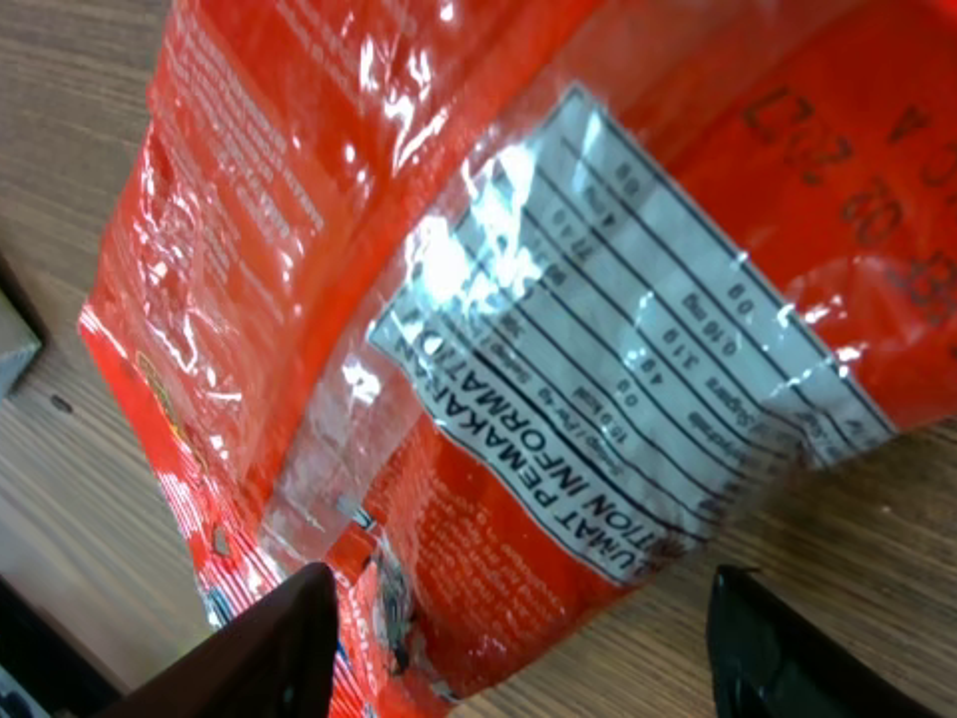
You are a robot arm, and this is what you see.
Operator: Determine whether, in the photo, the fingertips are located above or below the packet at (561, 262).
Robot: below
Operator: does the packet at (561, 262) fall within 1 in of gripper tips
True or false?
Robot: false
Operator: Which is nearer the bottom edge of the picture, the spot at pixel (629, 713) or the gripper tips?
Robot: the spot at pixel (629, 713)
